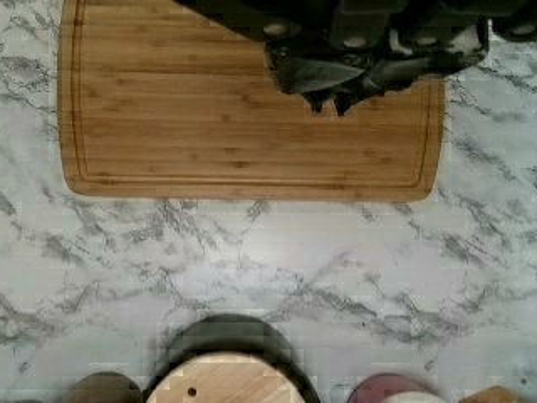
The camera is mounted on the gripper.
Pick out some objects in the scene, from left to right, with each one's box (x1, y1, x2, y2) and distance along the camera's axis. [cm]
1. wooden cutting board: [59, 0, 445, 202], 56.4 cm
2. round wooden lid: [148, 353, 304, 403], 36.9 cm

